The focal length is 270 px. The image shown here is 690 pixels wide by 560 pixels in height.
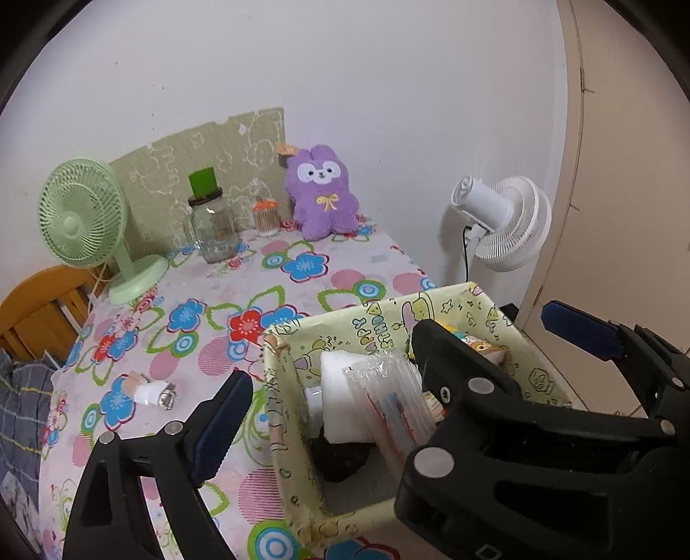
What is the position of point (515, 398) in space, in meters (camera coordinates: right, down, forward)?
(0.044, 0.026, 0.056)

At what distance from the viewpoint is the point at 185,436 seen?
2.61 inches

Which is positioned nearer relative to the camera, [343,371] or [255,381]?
[343,371]

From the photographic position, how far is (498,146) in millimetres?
649

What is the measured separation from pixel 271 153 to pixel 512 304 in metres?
1.316

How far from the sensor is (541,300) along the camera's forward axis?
102.7 centimetres

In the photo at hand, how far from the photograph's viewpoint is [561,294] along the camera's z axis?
898 mm

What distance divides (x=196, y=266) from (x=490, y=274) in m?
1.103

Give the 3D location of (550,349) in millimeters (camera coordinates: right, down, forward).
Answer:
(1016, 244, 1033)

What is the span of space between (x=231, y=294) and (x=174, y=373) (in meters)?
0.164

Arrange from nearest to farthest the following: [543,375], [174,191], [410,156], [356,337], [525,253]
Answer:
[543,375]
[356,337]
[174,191]
[525,253]
[410,156]

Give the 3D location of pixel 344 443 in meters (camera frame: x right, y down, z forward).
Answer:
(-0.003, 0.099, 0.165)

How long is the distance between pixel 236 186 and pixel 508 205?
679 mm

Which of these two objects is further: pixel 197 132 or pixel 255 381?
pixel 197 132

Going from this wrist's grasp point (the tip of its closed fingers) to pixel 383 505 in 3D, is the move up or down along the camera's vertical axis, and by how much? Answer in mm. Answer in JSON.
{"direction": "down", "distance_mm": 67}

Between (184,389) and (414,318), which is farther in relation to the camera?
(184,389)

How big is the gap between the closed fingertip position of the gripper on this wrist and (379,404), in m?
0.054

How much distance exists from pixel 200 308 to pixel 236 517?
31.5 cm

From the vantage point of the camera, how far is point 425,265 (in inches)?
33.96

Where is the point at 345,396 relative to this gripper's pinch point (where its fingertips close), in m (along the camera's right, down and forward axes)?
(-0.002, 0.030, 0.043)

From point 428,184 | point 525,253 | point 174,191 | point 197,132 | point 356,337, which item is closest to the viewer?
point 356,337

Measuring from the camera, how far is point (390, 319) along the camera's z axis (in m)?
0.223

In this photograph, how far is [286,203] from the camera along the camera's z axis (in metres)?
0.602

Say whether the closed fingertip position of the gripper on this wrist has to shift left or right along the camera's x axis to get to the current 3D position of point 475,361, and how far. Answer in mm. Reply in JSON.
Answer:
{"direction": "right", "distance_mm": 39}

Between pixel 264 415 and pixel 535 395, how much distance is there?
24.8 centimetres

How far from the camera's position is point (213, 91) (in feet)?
1.239

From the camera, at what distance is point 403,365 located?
178mm
